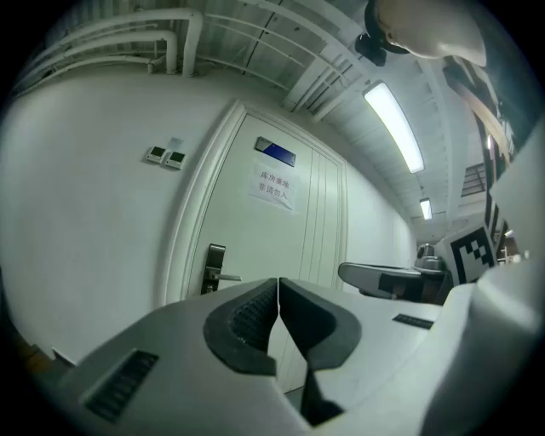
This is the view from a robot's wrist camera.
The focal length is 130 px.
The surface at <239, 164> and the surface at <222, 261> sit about 49.9 cm from each other.
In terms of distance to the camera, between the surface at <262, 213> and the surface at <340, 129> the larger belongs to the surface at <340, 129>.
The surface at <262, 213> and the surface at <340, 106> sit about 133.7 cm from each other.
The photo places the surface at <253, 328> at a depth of 6.7 cm.
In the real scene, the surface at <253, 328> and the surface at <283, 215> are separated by 67.1 cm, point to point.
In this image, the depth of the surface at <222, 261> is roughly 53.7 cm.
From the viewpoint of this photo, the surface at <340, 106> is 96.5 cm away.
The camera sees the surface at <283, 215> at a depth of 73.0 cm.
